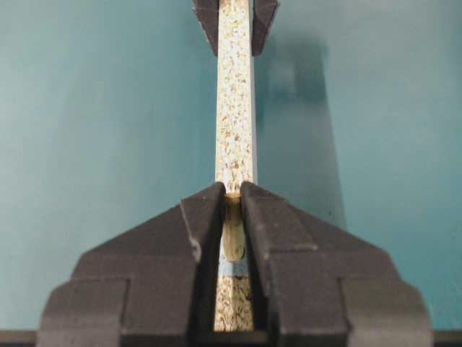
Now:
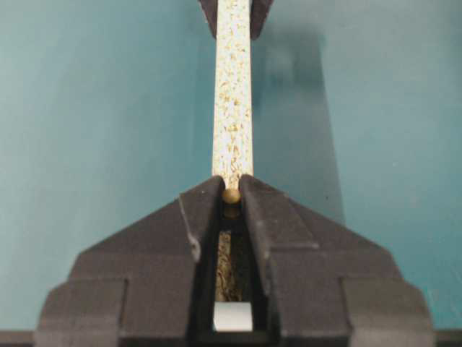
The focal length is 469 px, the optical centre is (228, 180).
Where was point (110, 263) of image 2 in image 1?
on the gripper
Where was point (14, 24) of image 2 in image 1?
[51, 149]
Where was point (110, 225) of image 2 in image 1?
hidden
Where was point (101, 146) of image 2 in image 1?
hidden
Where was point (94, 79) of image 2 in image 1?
[118, 196]
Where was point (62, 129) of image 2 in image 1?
[89, 242]
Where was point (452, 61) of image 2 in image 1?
[435, 171]
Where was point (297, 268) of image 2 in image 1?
on the gripper
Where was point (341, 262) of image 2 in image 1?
on the gripper
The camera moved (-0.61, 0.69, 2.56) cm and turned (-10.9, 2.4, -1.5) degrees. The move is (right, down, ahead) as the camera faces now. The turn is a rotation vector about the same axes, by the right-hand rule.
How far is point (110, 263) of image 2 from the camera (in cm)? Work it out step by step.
Same point in image 1: it moves with the camera, so can't triangulate
Depth ≈ 7.8 cm
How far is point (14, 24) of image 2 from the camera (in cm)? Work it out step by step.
Same point in image 1: (51, 149)
Lens distortion: small
With the camera's turn undone = (51, 149) rotated by (10.9, -2.4, 1.5) degrees = (24, 51)
Shift in y = 51 - 24 = 27 px
Pixels from centre = 51 - 180 = -129 px
Depth = (focal length × move down - pixels from centre × move ahead) / shift = (469 × 0.69 - (-129) × 2.56) / 27 = (323.61 - (-330.24)) / 27 = 653.85 / 27 = 24.2 cm
